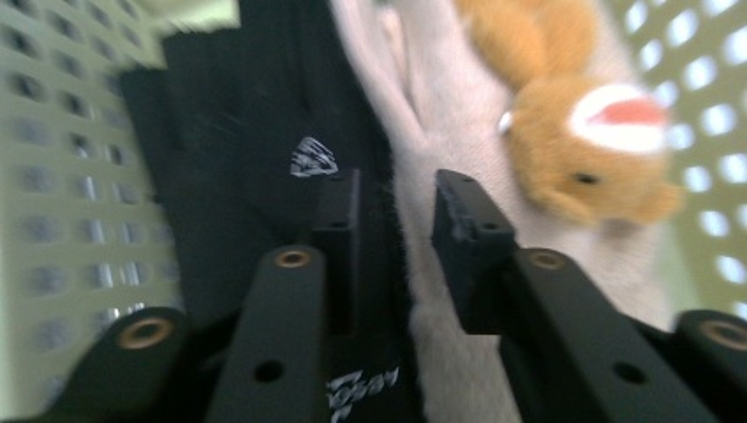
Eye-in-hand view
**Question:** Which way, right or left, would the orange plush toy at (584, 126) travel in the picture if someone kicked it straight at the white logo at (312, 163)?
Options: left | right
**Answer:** left

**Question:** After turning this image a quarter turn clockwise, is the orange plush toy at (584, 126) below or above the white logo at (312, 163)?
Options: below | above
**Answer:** below

